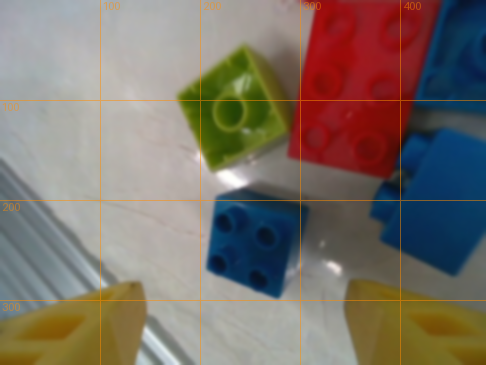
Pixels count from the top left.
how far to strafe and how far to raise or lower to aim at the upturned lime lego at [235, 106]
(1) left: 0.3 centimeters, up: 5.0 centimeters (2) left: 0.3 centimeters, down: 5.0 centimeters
1
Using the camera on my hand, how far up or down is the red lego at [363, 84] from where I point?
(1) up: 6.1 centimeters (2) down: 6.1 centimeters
1
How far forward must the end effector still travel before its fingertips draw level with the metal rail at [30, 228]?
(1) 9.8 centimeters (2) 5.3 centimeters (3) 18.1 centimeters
1
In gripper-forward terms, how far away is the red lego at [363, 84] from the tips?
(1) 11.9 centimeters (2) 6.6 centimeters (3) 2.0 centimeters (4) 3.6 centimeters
3
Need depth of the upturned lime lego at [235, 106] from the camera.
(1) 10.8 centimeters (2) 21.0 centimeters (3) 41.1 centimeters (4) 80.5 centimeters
1
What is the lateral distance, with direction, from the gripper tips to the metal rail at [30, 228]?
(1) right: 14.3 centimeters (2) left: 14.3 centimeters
2
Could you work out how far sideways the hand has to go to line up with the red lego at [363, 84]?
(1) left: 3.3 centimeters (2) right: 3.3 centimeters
2
